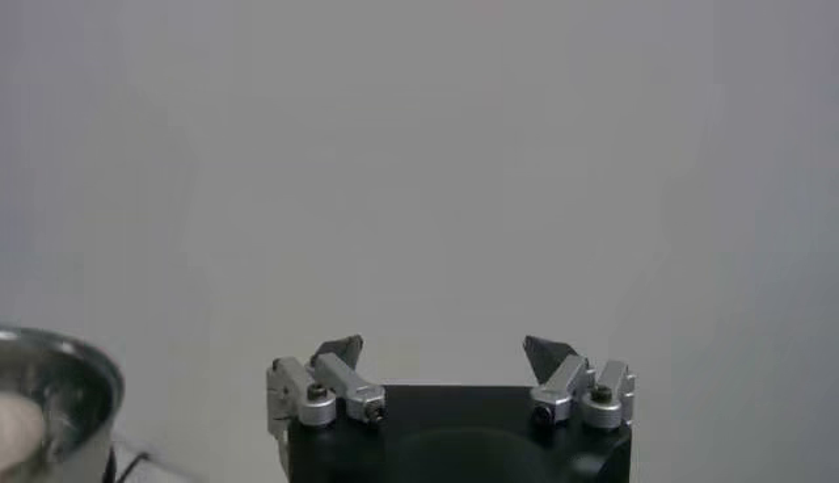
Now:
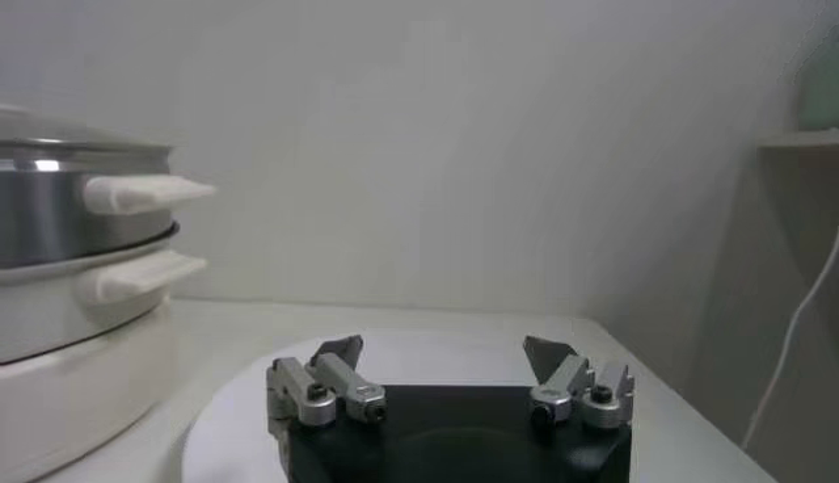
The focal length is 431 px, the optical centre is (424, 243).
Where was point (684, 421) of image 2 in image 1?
out of view
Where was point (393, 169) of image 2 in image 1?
hidden
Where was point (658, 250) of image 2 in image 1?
out of view
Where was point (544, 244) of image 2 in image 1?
out of view
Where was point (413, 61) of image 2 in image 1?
[499, 286]
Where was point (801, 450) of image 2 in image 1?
out of view
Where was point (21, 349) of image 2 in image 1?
out of view
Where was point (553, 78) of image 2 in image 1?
[713, 354]
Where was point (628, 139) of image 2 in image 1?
out of view
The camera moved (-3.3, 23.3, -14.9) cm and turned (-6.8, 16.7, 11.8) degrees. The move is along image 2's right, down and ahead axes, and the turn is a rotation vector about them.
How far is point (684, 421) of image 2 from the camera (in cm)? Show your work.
Match in image 1: out of view, so can't triangulate
Depth by eye ≈ 39.1 cm
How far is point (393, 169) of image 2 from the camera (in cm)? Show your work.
Match in image 1: hidden, so can't triangulate
Depth by eye ≈ 60.4 cm
